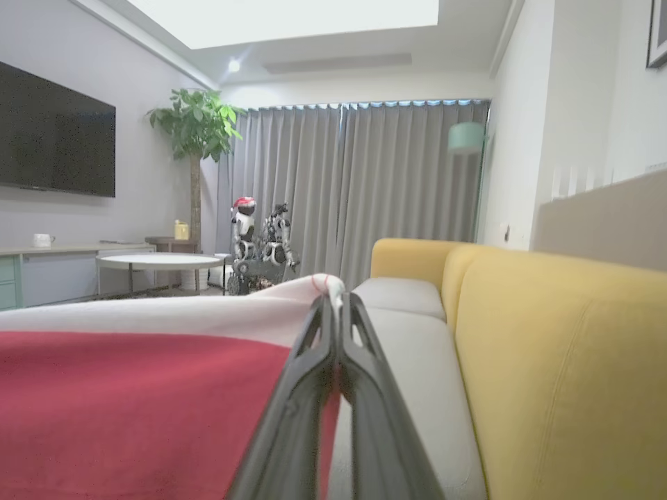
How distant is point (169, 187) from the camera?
3478mm

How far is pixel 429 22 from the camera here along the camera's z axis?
264.0cm

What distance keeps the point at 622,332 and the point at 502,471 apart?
0.276 meters

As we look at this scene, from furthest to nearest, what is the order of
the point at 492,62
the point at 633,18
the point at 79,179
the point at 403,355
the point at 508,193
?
the point at 492,62 > the point at 79,179 > the point at 508,193 > the point at 633,18 > the point at 403,355

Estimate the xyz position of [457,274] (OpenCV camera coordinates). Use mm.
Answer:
(576, 116, 1589)

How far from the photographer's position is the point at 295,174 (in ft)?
13.266

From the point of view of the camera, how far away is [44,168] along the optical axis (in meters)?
2.266

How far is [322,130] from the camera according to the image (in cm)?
395.2

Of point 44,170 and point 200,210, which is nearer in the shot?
point 44,170

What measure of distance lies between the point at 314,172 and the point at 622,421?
380.9 cm

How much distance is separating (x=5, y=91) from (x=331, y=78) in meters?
2.855

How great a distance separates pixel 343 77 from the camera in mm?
3887

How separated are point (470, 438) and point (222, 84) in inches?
182.42

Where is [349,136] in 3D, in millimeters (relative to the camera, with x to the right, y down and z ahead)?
(179, -1240, 3874)

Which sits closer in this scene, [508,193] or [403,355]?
[403,355]

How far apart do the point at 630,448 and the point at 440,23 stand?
3.231 m

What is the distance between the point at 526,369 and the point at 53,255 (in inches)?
102.33

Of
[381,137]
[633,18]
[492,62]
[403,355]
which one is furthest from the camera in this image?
[381,137]

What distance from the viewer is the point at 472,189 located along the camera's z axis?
3.529 metres

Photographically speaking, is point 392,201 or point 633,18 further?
point 392,201

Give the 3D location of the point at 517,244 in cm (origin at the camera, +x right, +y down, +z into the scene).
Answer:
(97.5, -2.7, 181.9)

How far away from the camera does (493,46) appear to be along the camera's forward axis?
10.107 ft

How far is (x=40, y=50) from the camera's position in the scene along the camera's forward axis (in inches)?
91.19
